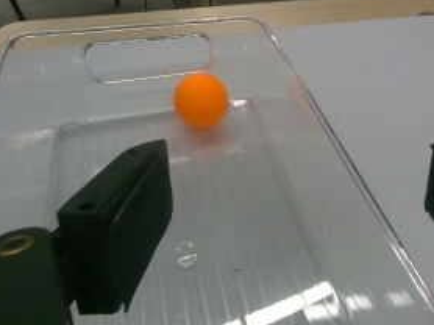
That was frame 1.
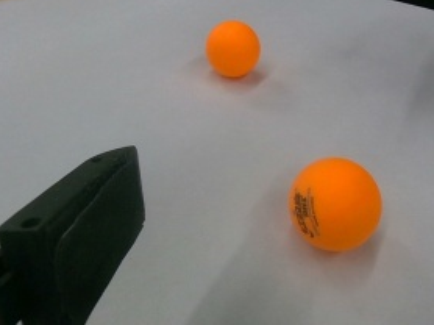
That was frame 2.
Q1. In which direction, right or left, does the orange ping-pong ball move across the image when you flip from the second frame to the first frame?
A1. left

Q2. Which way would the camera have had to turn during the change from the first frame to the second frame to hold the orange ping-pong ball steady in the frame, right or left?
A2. right

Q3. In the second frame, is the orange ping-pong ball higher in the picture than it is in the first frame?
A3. no

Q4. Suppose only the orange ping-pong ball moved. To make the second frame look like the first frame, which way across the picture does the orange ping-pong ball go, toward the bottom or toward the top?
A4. toward the top

